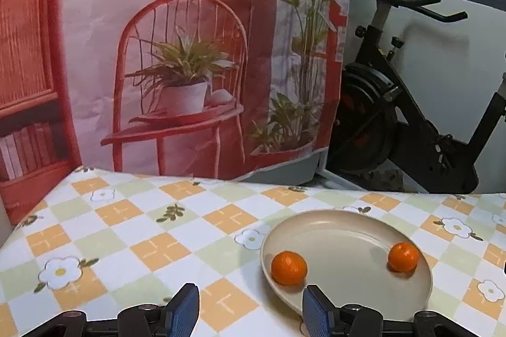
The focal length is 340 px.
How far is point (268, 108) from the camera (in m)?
1.112
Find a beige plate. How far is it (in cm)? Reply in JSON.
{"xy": [346, 248], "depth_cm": 40.9}
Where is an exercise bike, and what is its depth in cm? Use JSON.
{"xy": [368, 134], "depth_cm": 137.8}
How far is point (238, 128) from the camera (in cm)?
106.4
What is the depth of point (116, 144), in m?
0.809
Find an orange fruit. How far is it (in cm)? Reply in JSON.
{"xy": [287, 266], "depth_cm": 33.9}
